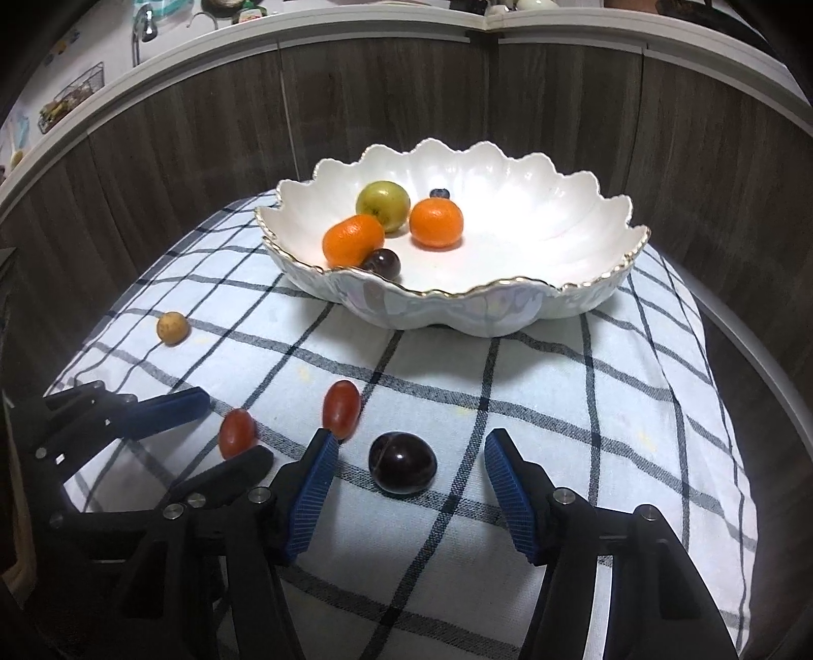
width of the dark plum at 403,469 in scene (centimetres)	2.8
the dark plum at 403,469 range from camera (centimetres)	11.1
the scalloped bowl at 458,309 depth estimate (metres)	0.127
